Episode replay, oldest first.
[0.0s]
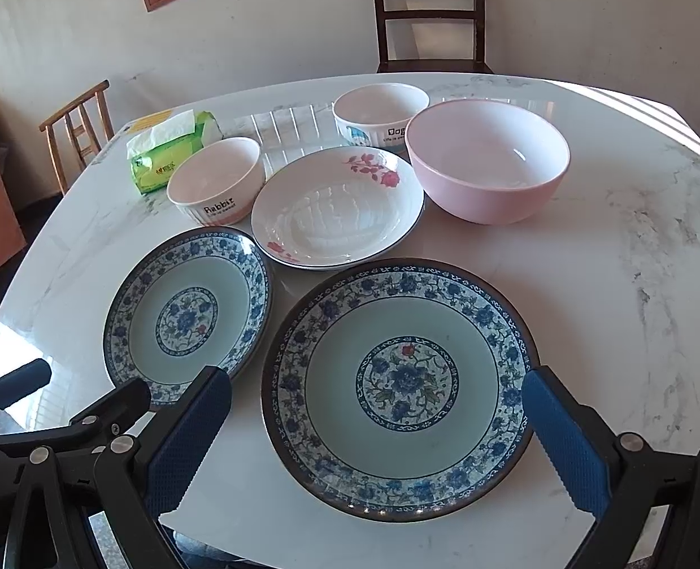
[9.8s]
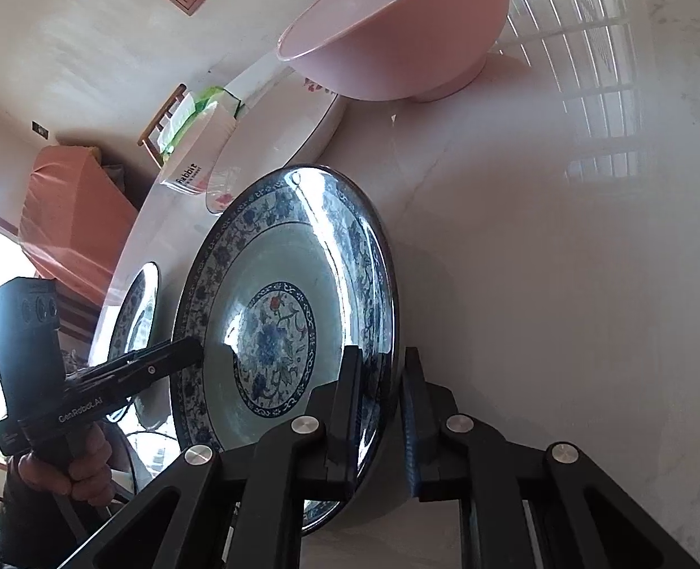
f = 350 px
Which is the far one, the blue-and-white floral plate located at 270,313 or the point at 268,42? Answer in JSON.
{"estimate": "point at 268,42"}
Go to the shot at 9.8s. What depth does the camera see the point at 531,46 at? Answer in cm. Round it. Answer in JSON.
{"estimate_cm": 16}
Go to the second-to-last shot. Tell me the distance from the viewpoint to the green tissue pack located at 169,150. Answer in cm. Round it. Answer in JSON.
{"estimate_cm": 41}
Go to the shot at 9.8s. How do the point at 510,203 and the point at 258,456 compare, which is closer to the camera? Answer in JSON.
{"estimate": "point at 258,456"}
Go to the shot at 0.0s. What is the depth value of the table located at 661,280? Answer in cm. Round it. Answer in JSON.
{"estimate_cm": 24}
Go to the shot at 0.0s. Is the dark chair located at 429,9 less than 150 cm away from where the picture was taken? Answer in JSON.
{"estimate": true}
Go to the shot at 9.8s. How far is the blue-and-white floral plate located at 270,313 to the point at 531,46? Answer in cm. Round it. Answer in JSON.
{"estimate_cm": 23}
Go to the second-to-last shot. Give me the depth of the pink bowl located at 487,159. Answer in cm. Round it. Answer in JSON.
{"estimate_cm": 32}
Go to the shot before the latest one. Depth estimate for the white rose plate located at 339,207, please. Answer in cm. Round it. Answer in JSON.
{"estimate_cm": 36}
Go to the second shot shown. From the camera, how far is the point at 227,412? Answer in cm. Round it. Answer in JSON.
{"estimate_cm": 19}
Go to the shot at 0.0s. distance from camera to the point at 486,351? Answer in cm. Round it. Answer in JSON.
{"estimate_cm": 24}
